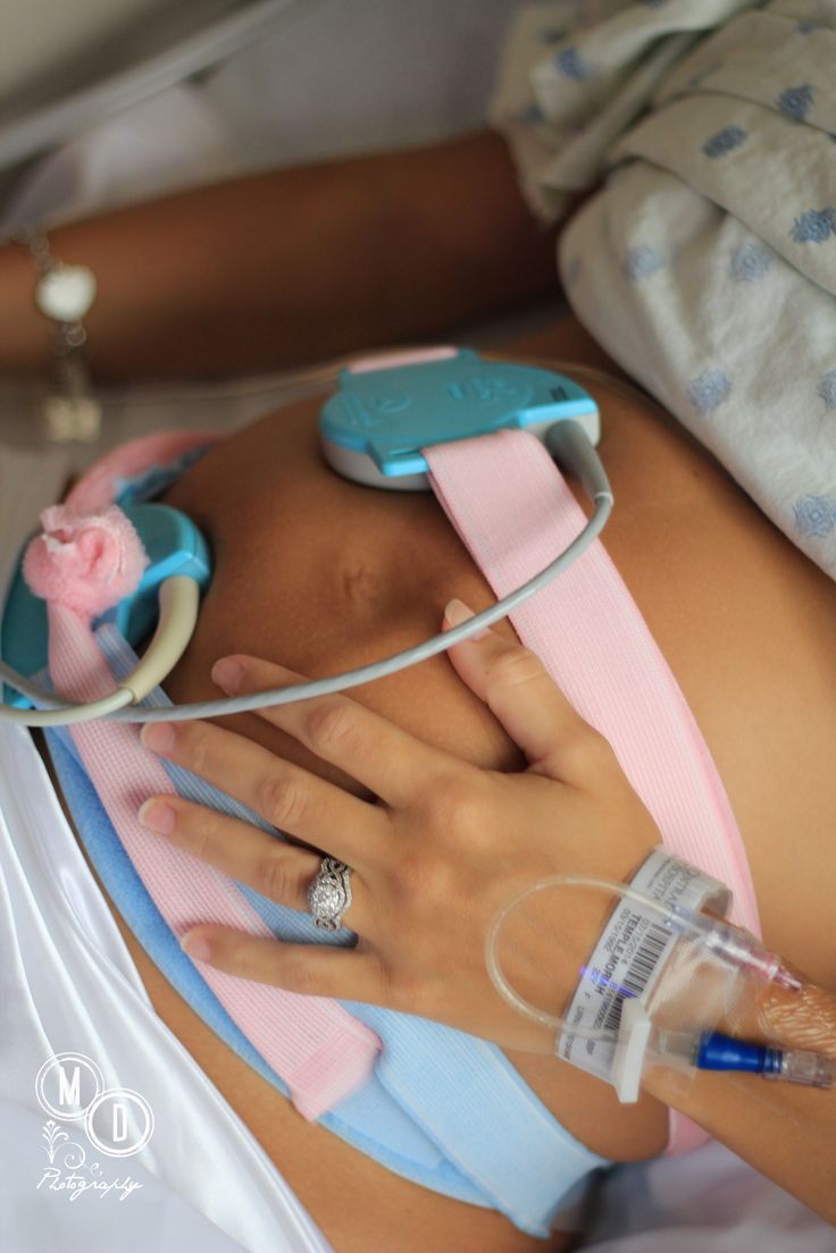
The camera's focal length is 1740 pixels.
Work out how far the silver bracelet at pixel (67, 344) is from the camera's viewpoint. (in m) About 0.708 m.
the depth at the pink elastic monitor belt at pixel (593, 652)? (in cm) About 50.3 cm.
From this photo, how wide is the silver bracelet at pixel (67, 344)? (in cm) About 1.2 cm.
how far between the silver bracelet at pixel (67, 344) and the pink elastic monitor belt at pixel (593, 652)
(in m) About 0.307 m.
